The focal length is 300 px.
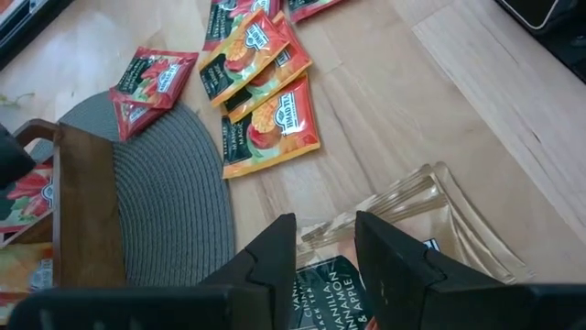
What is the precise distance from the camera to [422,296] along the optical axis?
0.061 metres

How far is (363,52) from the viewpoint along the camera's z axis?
0.203m

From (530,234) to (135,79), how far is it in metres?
0.337

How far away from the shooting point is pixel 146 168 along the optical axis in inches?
10.46

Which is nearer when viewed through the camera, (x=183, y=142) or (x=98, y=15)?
(x=183, y=142)

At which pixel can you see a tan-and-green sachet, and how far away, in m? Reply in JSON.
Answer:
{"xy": [322, 286], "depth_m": 0.165}

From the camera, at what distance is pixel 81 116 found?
1.119 ft

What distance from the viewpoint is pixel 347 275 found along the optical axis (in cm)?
16.1

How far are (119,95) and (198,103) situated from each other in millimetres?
104

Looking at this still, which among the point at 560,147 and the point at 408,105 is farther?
the point at 408,105

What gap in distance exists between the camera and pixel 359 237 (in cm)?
10.1

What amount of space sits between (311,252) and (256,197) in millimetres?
57

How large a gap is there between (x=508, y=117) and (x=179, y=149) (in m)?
0.234

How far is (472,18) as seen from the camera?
6.95 inches

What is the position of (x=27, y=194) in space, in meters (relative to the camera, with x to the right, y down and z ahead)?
(-0.238, 0.024, 0.260)

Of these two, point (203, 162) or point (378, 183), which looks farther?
point (203, 162)

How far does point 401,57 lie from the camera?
0.189 meters

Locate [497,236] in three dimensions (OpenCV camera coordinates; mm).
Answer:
(98, 33, 142)
